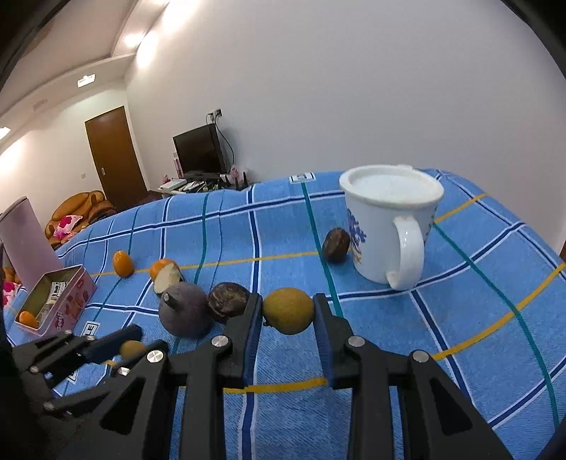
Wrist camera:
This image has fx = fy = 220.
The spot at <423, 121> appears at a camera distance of 0.755 meters.
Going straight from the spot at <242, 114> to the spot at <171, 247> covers 1.486 meters.
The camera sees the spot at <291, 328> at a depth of 0.106 meters.
